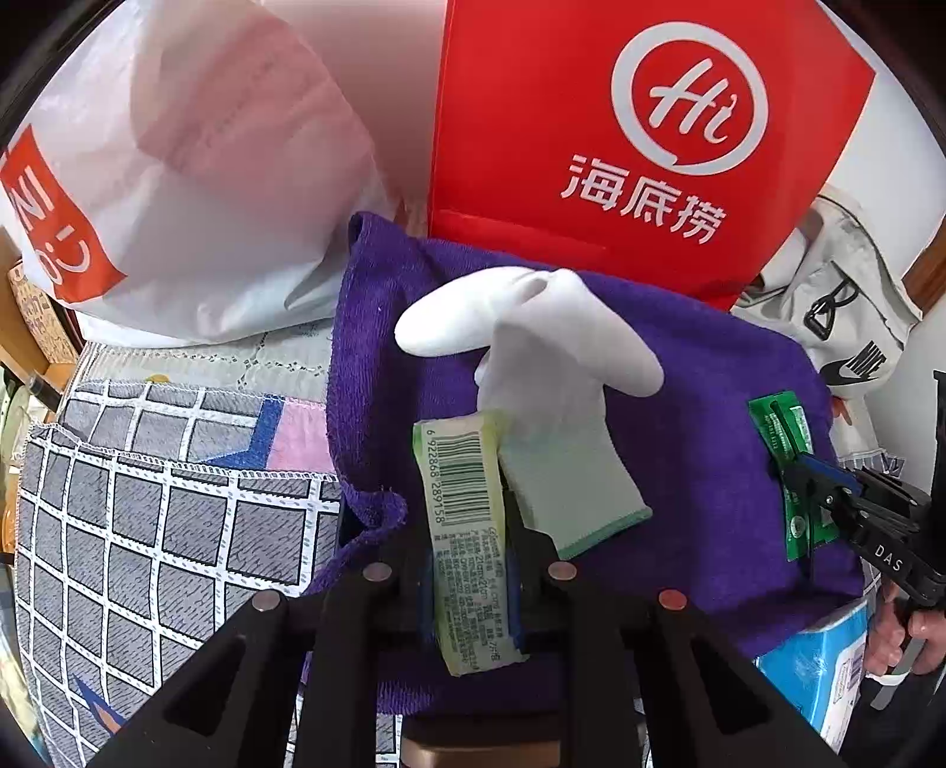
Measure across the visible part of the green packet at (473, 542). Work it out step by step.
True size ~ 2.0 cm
Edges: (431, 548), (504, 539)
Apparent size = sqrt((504 - 431)**2 + (548 - 539)**2) = 74 px
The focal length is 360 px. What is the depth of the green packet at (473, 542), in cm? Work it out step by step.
Depth = focal length * true size / apparent size = 360 * 2.0 / 74 = 9.7 cm
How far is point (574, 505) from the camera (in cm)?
15.2
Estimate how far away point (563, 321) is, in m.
0.096
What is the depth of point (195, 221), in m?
0.088
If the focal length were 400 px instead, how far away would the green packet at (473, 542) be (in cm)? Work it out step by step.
Depth = focal length * true size / apparent size = 400 * 2.0 / 74 = 10.8 cm
